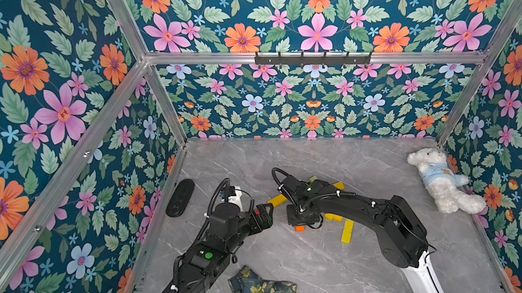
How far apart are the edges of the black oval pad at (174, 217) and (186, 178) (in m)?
0.167
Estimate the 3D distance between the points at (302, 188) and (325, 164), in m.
0.390
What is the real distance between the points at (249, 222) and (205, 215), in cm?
14.5
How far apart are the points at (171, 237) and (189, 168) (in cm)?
30.4
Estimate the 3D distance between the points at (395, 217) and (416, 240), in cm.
6.3
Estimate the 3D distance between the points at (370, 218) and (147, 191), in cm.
84.4
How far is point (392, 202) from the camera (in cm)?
57.8
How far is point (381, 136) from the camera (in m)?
1.261
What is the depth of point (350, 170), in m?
1.121
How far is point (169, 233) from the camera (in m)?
0.948
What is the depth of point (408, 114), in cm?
116.2
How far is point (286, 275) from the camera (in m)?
0.858
